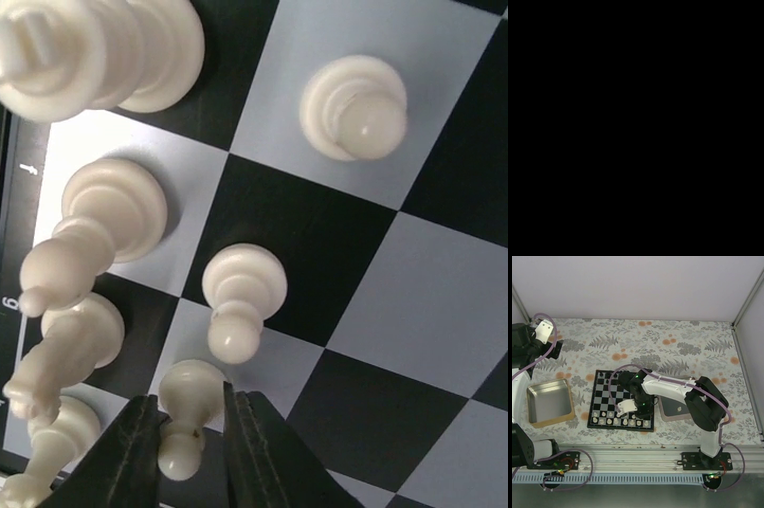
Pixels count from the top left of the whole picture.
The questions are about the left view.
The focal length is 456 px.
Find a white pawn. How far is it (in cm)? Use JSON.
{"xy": [189, 384], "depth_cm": 9.5}
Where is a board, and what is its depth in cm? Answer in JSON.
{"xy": [460, 266], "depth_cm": 8.2}
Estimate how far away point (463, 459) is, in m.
0.099
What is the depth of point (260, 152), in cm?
7.9
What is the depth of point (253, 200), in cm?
8.3
